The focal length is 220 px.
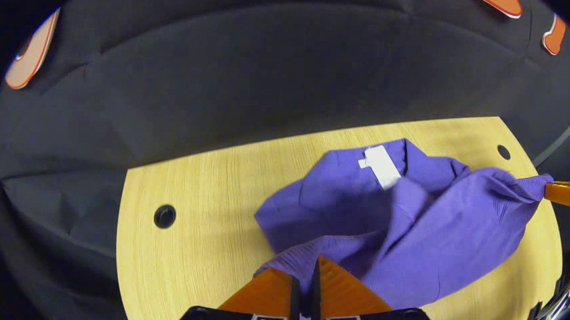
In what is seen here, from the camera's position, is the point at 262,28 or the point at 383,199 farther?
the point at 383,199

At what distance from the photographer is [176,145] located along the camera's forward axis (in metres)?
0.389

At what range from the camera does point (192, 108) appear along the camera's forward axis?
0.297m

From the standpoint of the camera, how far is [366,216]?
12.96 inches

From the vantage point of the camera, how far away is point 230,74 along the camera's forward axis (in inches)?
9.83

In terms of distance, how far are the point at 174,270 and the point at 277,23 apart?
0.445 m

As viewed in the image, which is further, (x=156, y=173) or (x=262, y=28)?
(x=156, y=173)

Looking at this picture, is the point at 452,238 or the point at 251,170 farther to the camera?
the point at 251,170

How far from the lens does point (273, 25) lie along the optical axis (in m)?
0.187

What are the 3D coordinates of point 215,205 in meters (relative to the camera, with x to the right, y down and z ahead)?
(-0.129, 0.092, 0.373)

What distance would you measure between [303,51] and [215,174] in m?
0.301

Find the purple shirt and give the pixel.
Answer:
(410, 230)

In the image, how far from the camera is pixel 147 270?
0.299m

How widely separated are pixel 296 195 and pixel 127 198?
0.393m

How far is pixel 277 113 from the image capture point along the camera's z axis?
35.3 centimetres

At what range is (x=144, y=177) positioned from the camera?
0.427m

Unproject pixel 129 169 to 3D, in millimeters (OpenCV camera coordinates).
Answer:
(-380, 16, 421)

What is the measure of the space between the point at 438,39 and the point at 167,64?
351mm
